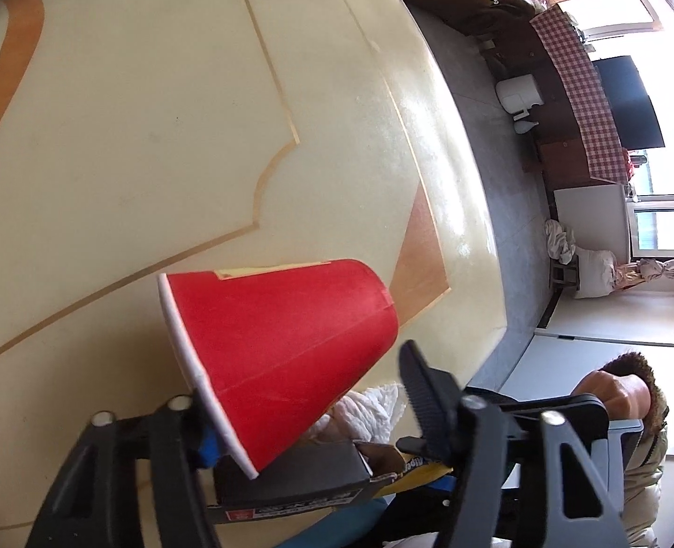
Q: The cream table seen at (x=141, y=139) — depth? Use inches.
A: 4.1 in
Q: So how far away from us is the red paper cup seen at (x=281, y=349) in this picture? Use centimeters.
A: 8.3 cm
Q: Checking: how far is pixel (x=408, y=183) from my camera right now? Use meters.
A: 0.207 m
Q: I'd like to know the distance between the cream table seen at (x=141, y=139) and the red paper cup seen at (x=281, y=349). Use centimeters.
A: 12.0 cm
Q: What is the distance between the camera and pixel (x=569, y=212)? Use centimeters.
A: 187.9 cm
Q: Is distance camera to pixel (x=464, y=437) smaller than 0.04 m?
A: no
